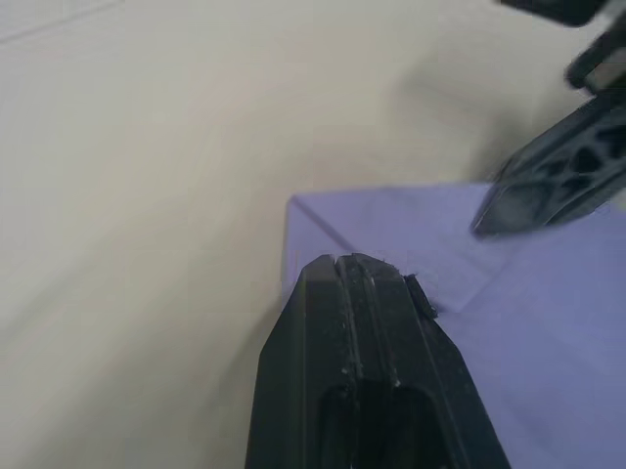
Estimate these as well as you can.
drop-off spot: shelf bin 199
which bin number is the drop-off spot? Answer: the drop-off spot is bin 199.
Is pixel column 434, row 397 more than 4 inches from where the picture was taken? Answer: no
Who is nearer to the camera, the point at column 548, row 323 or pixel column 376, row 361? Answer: pixel column 376, row 361
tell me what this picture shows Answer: a close-up of black gripper parts over a purple cloth with a folded corner, lying on a plain pale surface.
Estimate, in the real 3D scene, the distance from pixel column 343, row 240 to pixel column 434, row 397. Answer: roughly 2.5 inches
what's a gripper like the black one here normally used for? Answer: it's normally used for grasping and moving objects.
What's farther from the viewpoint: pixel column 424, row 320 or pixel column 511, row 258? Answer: pixel column 511, row 258
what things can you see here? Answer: there's a folded purple cloth on a pale surface, plus some black gripper parts.
